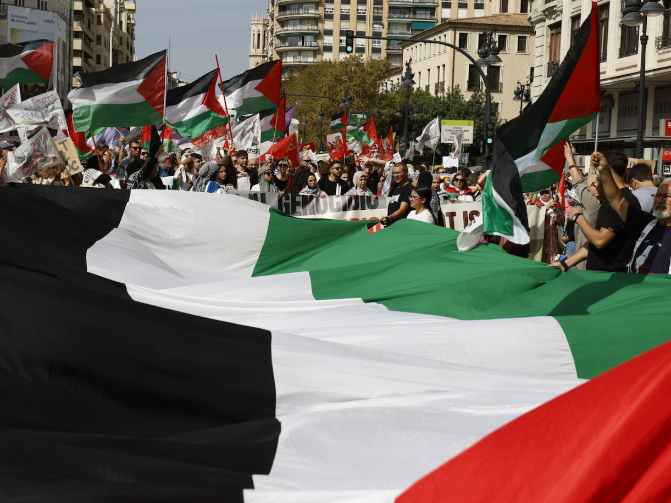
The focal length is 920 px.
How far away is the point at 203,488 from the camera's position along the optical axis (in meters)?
2.70

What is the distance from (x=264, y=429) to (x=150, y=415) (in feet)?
1.56

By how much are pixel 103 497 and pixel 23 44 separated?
15.8 m

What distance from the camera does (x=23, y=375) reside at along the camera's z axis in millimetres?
3679

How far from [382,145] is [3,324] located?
2147cm

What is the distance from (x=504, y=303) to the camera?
5.81m

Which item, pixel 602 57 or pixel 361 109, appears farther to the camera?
pixel 361 109

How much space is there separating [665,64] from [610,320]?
97.1ft

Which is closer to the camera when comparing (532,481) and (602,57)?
(532,481)

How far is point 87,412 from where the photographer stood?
352 cm

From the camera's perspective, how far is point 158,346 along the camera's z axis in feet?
12.2

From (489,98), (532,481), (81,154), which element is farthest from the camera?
(489,98)

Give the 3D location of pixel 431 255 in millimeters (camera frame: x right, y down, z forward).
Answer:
(755, 32, 7234)

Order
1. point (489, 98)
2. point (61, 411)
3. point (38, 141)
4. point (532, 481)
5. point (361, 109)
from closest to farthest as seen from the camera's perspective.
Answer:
point (532, 481) < point (61, 411) < point (38, 141) < point (489, 98) < point (361, 109)

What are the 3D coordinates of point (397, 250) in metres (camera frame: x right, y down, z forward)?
(0.53, -0.01, 7.96)

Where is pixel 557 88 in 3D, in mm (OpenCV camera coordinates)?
(1302, -956, 5415)

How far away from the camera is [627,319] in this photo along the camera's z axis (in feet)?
15.7

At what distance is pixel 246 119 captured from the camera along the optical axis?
19235 mm

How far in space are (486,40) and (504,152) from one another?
2087cm

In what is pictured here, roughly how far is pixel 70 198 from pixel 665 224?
5361 mm

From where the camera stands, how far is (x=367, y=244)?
831 cm

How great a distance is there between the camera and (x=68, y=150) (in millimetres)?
11013
